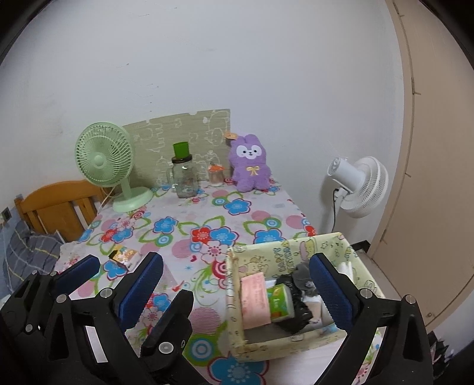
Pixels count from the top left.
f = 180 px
[request] If you traced a finger across the picture starting from its left side, would it hit the white fan after the purple plush bunny? Return JSON.
[reply] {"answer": "yes"}
[request] Starting at the purple plush bunny and applying the offset to the white fan twice, on which side of the white fan do you land, left or right? Return JSON.
[reply] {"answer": "right"}
